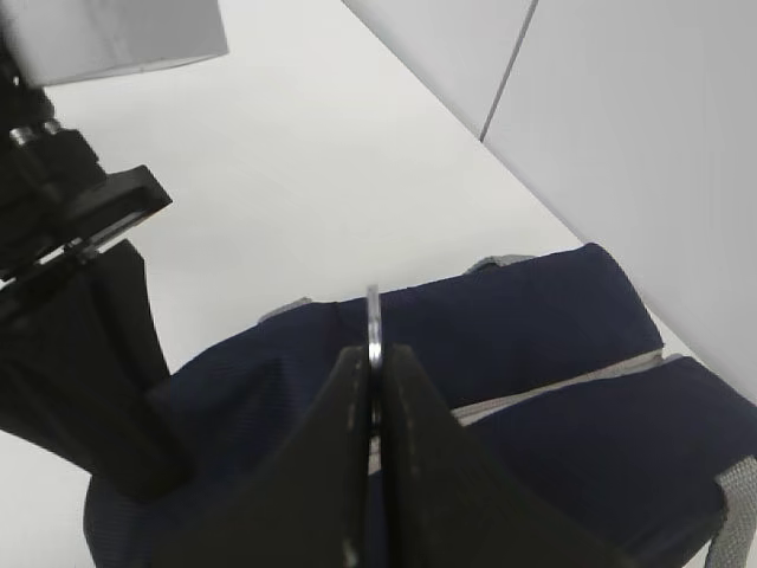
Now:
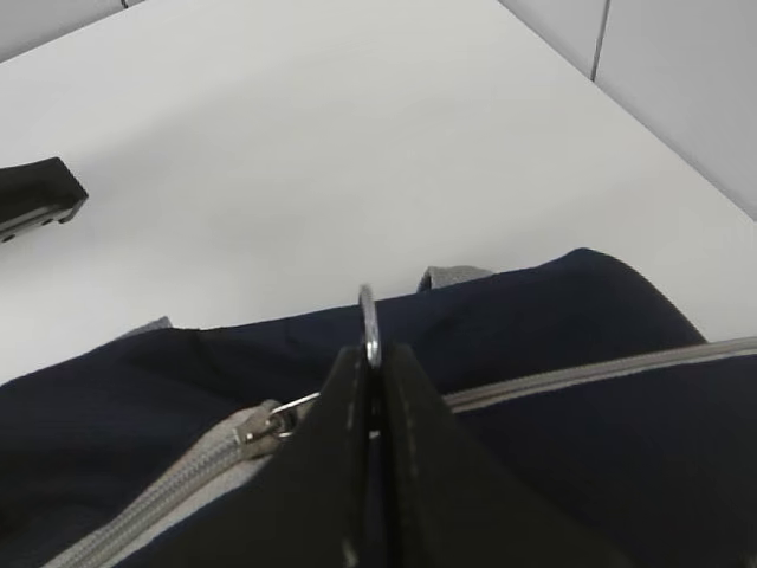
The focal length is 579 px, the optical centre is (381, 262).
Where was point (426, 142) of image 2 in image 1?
[359, 183]
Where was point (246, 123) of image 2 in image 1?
[179, 145]
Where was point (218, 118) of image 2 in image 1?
[147, 137]
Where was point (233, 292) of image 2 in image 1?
[182, 311]
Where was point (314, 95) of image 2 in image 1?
[248, 127]
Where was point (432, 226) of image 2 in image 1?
[372, 258]
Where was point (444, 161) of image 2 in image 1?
[377, 202]
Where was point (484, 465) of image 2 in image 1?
on the gripper
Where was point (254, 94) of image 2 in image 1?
[185, 117]
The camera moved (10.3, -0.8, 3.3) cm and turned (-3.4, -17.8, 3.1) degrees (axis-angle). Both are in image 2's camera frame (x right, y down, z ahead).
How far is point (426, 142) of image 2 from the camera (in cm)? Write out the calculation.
Match in image 1: (359, 183)
Lens distortion: small
With the camera's turn undone = (359, 183) rotated by (3.4, 17.8, -3.1) degrees = (538, 140)
Parallax in x = 538 - 426 = 112 px
Pixels from centre = 538 - 381 = 157 px
Depth = (focal length * move right - pixels from centre * move ahead) / parallax = (579 * 10.3 - 157 * 3.3) / 112 = (5963.7 - 518.1) / 112 = 5445.6 / 112 = 48.6 cm
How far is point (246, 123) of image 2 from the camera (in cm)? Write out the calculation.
Match in image 1: (179, 145)
Lens distortion: small
With the camera's turn undone = (179, 145) rotated by (3.4, 17.8, -3.1) degrees = (359, 122)
Parallax in x = 359 - 246 = 113 px
Pixels from centre = 359 - 381 = -22 px
Depth = (focal length * move right - pixels from centre * move ahead) / parallax = (579 * 10.3 - (-22) * 3.3) / 113 = (5963.7 - (-72.6)) / 113 = 6036.3 / 113 = 53.4 cm
